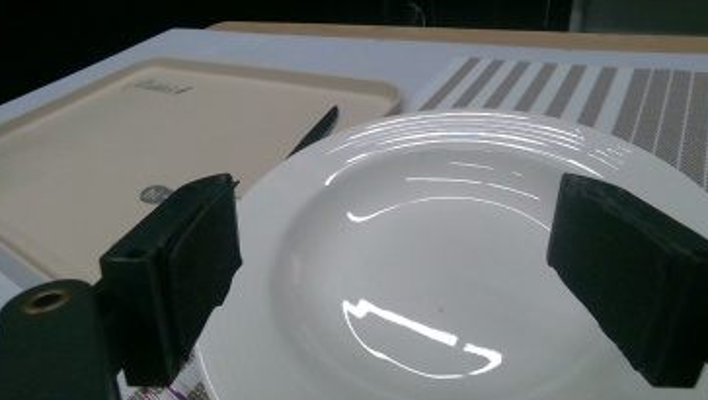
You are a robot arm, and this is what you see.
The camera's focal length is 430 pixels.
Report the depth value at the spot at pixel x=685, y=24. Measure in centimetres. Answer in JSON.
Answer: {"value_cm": 128.1}
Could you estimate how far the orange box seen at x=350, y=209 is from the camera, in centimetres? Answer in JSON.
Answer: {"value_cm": null}
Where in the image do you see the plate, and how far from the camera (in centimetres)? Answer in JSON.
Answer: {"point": [455, 276], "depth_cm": 19.9}
